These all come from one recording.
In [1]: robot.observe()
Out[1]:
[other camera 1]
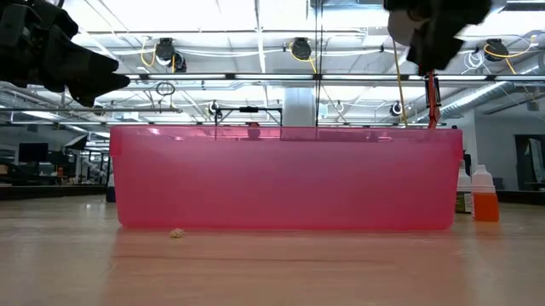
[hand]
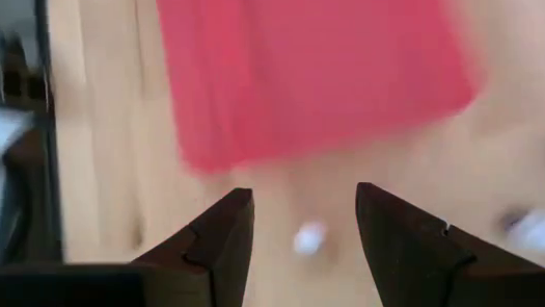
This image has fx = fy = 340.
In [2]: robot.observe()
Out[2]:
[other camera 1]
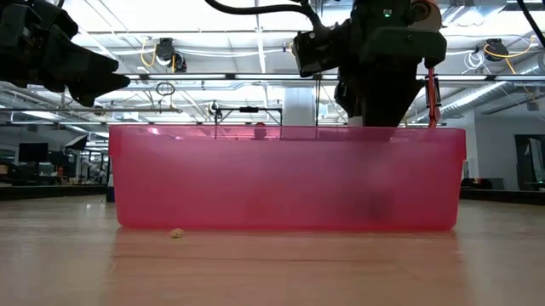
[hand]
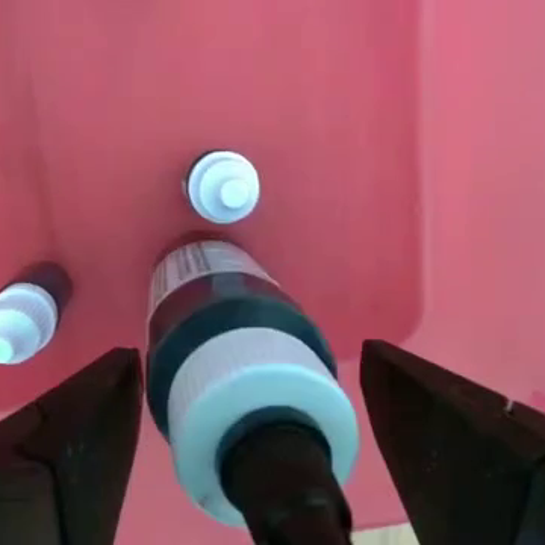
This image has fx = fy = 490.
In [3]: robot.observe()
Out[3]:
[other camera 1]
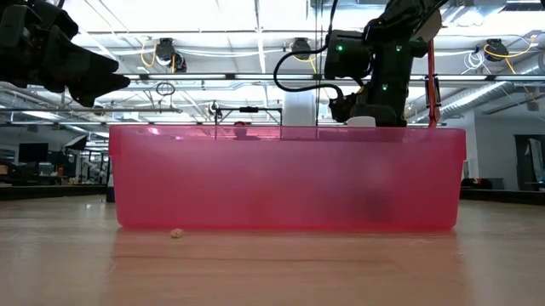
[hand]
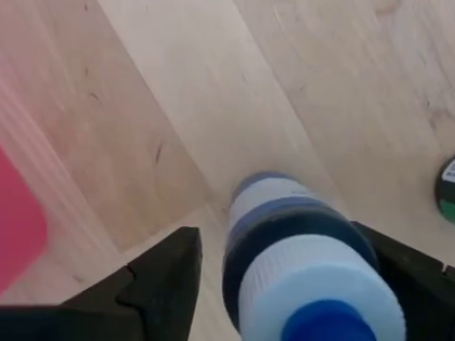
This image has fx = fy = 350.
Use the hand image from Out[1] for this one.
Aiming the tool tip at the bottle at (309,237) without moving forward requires 17mm right and 104mm down.
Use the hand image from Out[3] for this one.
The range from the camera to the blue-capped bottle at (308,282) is 55mm.
